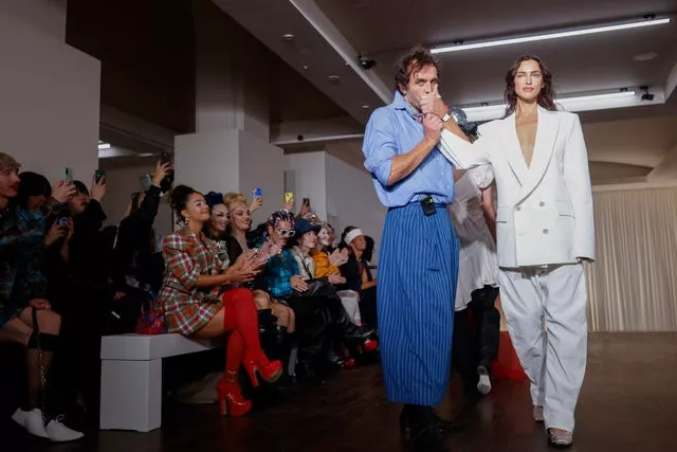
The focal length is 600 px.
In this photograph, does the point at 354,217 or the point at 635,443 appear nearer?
the point at 635,443

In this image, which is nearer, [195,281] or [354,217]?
[195,281]

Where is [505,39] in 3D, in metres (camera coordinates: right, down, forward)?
(1.50, -1.68, 5.43)

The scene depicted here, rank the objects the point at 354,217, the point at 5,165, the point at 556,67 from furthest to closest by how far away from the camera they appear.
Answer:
the point at 354,217 > the point at 556,67 > the point at 5,165

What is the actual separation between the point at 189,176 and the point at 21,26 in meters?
2.50

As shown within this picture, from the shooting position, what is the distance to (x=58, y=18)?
355 cm

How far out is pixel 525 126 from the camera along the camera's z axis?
2.29 m

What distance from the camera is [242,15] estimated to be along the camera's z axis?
14.5ft

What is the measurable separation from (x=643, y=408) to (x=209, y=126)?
4.61 m

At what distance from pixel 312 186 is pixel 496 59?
7.67 feet

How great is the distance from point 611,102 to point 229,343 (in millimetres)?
5663

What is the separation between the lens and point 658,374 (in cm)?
408

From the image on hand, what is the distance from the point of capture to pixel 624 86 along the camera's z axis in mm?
6691

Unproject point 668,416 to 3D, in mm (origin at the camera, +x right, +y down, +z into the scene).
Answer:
(1420, 820, 2592)

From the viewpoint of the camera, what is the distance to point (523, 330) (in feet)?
7.50

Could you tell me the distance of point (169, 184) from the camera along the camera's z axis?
371 cm

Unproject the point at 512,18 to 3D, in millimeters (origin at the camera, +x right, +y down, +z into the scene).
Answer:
(1467, -1747, 5070)

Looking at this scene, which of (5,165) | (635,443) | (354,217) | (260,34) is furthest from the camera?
(354,217)

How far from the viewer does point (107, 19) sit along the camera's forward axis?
568 centimetres

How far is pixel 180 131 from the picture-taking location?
30.0 ft

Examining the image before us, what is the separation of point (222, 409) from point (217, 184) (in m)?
2.96

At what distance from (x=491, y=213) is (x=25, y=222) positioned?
2042 mm
